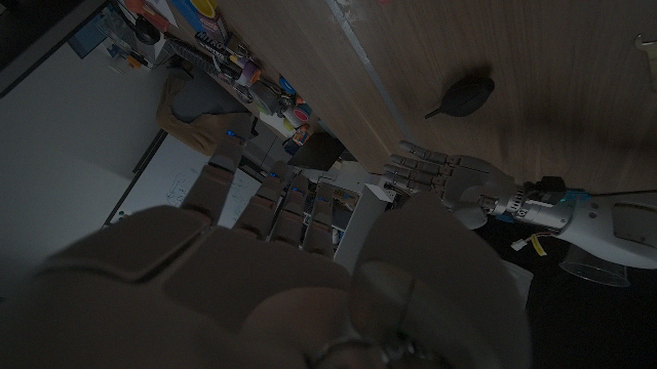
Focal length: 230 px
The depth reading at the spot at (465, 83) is 35.3cm.
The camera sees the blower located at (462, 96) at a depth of 35.5cm.
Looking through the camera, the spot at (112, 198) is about 173.4cm away.
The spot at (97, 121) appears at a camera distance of 163.5cm.
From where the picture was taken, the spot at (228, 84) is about 110.6cm away.
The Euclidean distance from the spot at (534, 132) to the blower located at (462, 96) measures 16.2cm.
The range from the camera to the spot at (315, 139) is 112.8cm.
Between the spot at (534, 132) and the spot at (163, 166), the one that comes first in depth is the spot at (534, 132).
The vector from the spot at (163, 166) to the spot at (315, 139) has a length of 127.2cm.
